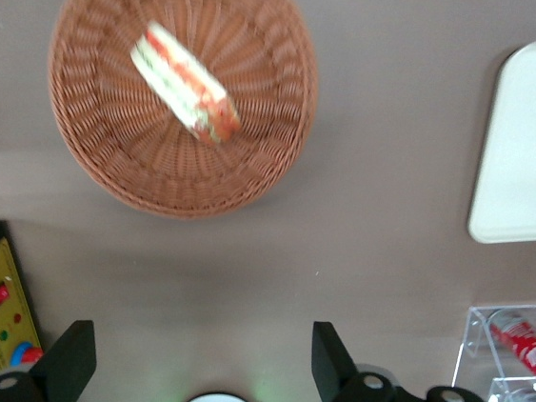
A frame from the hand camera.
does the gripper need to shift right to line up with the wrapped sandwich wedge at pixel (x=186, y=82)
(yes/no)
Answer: no
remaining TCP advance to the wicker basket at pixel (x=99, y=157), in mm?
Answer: 299
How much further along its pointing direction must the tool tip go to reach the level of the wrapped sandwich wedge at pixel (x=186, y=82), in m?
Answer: 0.225
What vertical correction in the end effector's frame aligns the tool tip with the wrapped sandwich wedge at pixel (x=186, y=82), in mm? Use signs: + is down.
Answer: -141
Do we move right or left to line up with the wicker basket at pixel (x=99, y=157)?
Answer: left
